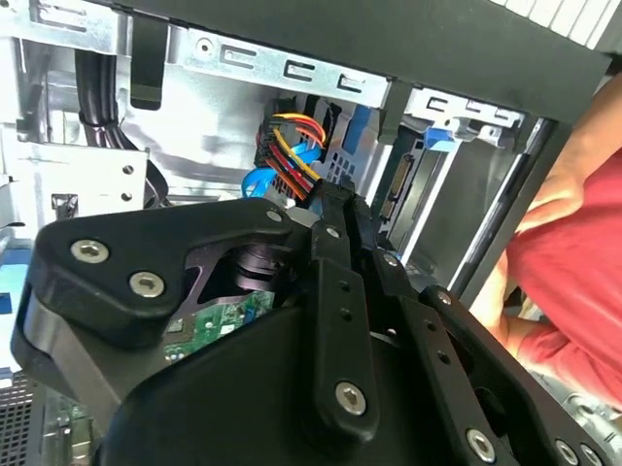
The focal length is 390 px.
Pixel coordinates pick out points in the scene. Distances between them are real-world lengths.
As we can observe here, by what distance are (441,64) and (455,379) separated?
0.409ft

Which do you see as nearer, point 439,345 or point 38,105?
point 439,345

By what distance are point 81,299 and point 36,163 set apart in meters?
0.076

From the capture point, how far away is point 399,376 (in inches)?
3.25

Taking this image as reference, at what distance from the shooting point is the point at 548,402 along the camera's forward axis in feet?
0.296

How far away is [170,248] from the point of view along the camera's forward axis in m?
0.082

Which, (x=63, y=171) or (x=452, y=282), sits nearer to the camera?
(x=63, y=171)

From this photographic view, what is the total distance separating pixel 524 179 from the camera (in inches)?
8.67

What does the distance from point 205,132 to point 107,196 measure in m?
0.182

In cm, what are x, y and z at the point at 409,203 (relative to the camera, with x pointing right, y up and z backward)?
(5.6, 1.6, -21.7)

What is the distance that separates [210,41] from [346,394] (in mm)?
104

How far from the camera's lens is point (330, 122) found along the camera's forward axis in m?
0.241

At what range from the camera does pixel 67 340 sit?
6.6 centimetres

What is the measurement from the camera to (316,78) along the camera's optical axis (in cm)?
13.6

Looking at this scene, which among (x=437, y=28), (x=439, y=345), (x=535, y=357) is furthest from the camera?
(x=535, y=357)

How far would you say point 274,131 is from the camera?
19.2cm

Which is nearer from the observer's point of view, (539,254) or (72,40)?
(72,40)

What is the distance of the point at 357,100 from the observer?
0.487 ft

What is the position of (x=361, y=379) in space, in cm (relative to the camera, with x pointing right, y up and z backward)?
(0.9, -2.6, -6.8)

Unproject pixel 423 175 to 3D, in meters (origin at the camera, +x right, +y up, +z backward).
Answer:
(0.062, 0.031, -0.210)

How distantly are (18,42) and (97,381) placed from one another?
97 millimetres

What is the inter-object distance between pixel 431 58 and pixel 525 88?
63mm

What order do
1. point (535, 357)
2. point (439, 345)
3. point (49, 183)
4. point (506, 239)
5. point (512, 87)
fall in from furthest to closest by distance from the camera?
1. point (535, 357)
2. point (506, 239)
3. point (512, 87)
4. point (49, 183)
5. point (439, 345)
